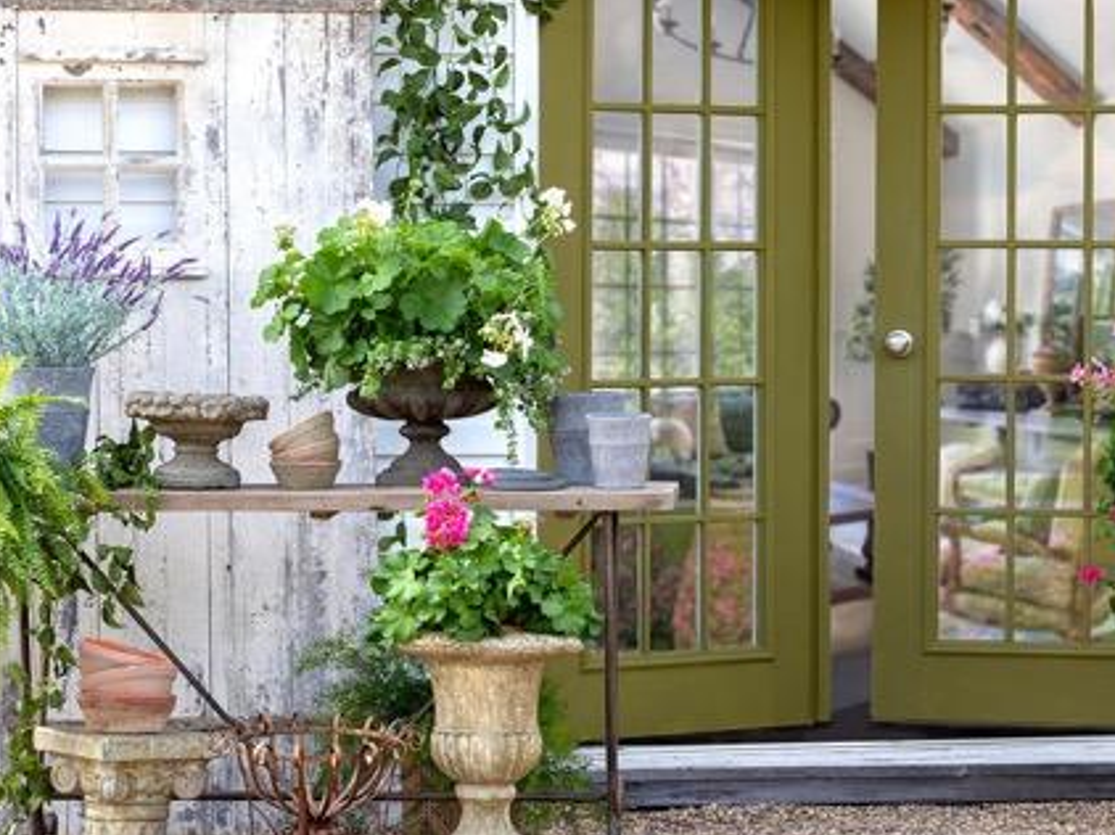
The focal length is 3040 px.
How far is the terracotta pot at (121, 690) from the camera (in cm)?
635.9
